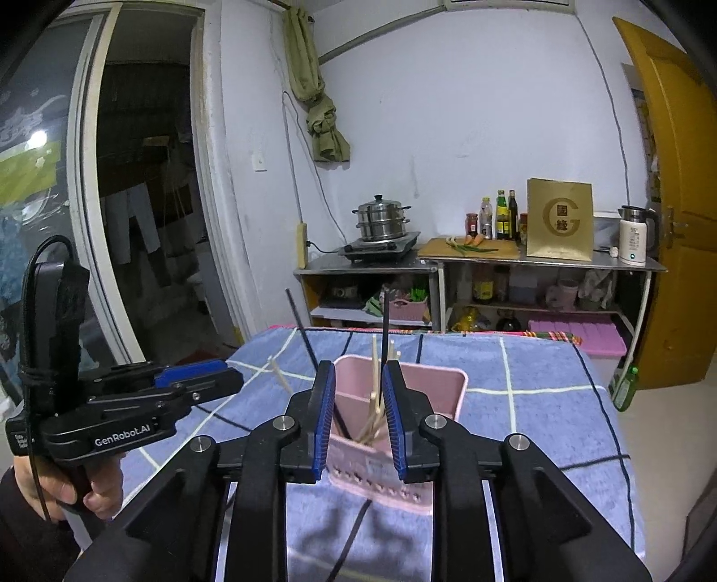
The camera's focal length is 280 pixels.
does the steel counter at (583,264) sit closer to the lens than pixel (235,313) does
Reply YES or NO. YES
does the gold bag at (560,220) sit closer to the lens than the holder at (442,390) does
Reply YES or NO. NO
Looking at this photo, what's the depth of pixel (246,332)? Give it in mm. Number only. 1320
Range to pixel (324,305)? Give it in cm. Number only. 156.1
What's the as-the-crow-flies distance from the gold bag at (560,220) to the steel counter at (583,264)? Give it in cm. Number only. 19.7
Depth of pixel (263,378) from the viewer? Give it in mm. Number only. 520
